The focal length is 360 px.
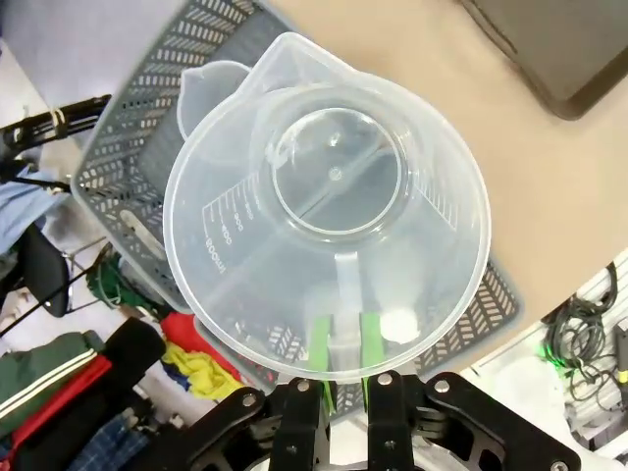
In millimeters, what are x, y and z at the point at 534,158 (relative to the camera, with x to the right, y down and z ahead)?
(264, -100, 368)

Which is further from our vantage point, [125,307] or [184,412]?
[184,412]

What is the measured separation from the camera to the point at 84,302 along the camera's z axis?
1659 millimetres

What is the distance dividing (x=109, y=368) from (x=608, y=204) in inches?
56.22

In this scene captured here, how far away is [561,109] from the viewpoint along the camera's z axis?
319 mm

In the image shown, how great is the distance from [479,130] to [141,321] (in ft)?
4.890

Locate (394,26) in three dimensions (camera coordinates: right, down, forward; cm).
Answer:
(8.8, -24.1, 34.2)

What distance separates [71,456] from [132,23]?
66.61 inches

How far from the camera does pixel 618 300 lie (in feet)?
1.767

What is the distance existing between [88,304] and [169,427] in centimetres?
104.0

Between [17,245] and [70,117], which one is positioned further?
[17,245]

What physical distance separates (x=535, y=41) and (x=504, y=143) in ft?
0.438

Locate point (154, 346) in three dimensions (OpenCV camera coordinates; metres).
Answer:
(-0.686, 0.448, 1.362)

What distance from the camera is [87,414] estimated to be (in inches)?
34.78

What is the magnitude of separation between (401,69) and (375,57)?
0.107ft

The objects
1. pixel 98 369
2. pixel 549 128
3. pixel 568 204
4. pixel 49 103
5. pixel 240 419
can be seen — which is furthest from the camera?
pixel 49 103

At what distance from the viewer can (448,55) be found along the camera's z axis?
34.4cm

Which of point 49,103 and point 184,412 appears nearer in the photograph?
point 49,103

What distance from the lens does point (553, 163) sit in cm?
36.3

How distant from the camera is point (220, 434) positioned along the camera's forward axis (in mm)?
86

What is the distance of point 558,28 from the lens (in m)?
0.294

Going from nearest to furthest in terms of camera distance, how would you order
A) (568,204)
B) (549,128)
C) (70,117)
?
(549,128) → (568,204) → (70,117)

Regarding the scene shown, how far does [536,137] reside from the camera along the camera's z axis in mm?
358
